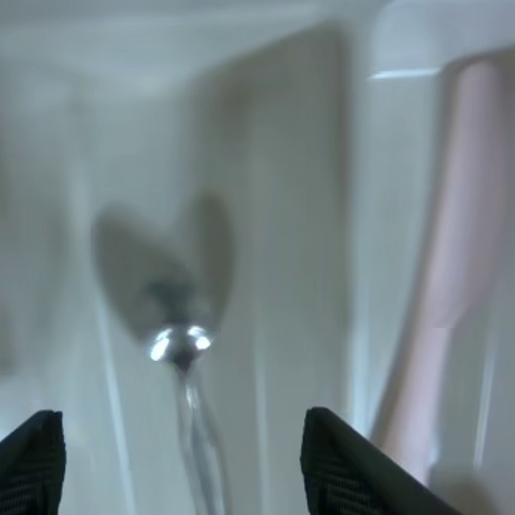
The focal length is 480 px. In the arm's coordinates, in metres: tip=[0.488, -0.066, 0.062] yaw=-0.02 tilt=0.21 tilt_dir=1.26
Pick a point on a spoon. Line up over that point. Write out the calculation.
Spoon: at (183, 337)
Spot straight below the gripper: (172, 314)
Offset right in the picture ≈ 0.004 m
Offset up in the picture ≈ -0.008 m
Picture right, in the arm's axes = (cos(yaw), sin(yaw)) = (cos(-0.02), sin(-0.02)) = (1.000, -0.020)
Picture up, in the arm's axes = (-sin(yaw), cos(yaw)) = (0.020, 1.000)
Move = offset right × picture right + offset up × picture up = 0.004 × (1.000, -0.020) + (-0.008) × (0.020, 1.000) = (0.004, -0.008) m
Target = tip + move = (0.488, -0.066) + (0.004, -0.008) = (0.492, -0.074) m
Distance to move = √(0.004² + (-0.008)²) = 0.009 m
Lined up to begin with (within 0.02 m)? 0.009 < 0.02, so yes
